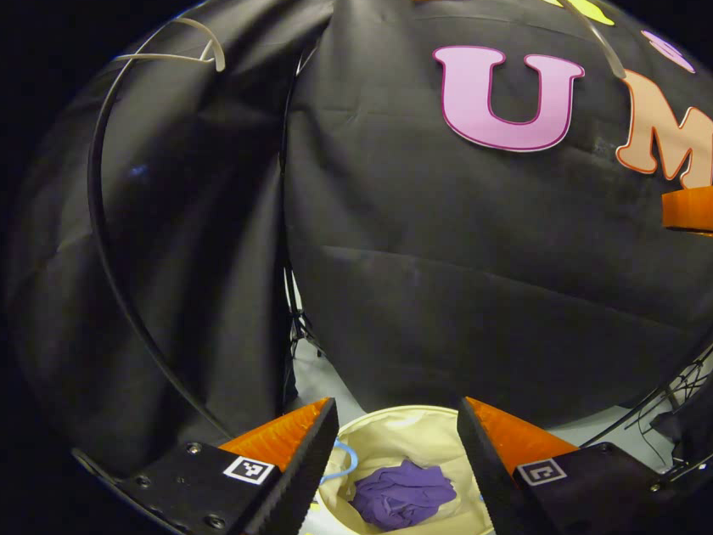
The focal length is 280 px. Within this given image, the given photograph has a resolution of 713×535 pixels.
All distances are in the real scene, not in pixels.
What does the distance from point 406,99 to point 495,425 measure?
1.917ft

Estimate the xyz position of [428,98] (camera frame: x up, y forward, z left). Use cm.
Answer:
(37.8, 42.3, -12.1)

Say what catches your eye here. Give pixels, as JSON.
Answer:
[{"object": "purple garment", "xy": [404, 493]}, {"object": "thin black curved rack pole", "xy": [113, 279]}, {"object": "round cream laundry hamper", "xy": [401, 428]}]

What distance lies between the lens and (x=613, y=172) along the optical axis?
29.1 cm

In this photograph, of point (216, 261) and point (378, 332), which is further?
point (378, 332)

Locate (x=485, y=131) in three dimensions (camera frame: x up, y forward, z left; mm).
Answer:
(287, 394, -219)

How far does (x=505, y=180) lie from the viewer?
0.408 m

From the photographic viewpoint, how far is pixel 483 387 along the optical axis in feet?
1.909

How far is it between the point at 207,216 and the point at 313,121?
0.328 metres

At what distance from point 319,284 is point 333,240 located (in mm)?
139

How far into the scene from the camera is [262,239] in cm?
58.4

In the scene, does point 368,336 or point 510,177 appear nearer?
point 510,177

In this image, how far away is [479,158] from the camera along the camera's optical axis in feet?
1.369

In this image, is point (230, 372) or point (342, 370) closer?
point (230, 372)

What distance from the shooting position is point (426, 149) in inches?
17.96

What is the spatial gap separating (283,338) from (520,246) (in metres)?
0.602

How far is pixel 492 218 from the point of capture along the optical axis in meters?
0.442

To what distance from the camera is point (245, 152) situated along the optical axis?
1.600ft
